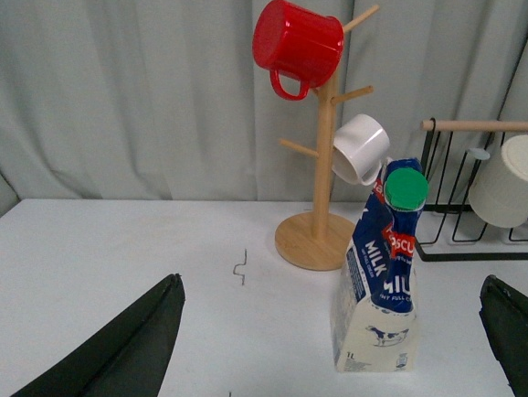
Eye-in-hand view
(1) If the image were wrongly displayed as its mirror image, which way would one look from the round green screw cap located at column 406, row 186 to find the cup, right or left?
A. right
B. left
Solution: A. right
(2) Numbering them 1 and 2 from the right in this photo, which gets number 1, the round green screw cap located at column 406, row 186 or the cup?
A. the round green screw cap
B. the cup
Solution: A. the round green screw cap
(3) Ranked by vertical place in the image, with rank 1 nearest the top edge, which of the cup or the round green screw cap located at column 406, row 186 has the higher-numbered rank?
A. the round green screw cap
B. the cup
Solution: A. the round green screw cap
